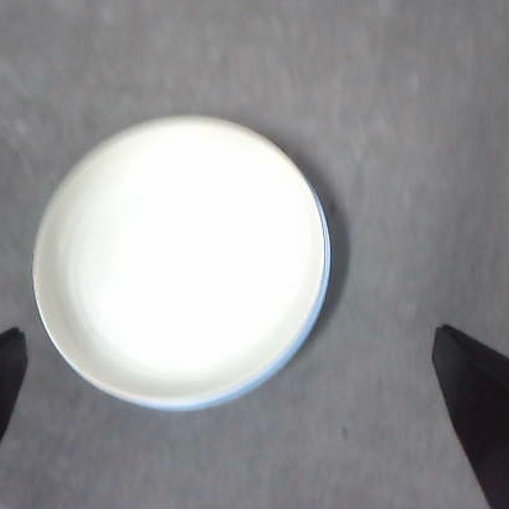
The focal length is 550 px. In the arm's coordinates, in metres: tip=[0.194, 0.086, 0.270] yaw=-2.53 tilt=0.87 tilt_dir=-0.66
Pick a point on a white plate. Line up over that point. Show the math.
White plate: pixel (183, 255)
Spot straight below the gripper: (360, 432)
Offset right in the picture: about -0.114 m
Offset up in the picture: about 0.120 m
Picture right, in the arm's axes = (cos(yaw), sin(yaw)) = (cos(-2.53), sin(-2.53)) = (-0.819, -0.574)
Picture up, in the arm's axes = (-sin(yaw), cos(yaw)) = (0.574, -0.819)
Move = offset right * picture right + offset up * picture up = -0.114 * (-0.819, -0.574) + 0.120 * (0.574, -0.819) = (0.162, -0.033) m
New position = tip + move = (0.194, 0.086) + (0.162, -0.033) = (0.356, 0.053) m
Distance to move = sqrt(0.162^2 + (-0.033)^2) = 0.165 m
Lined up already (within 0.02 m)? 0.165 >= 0.02, so no
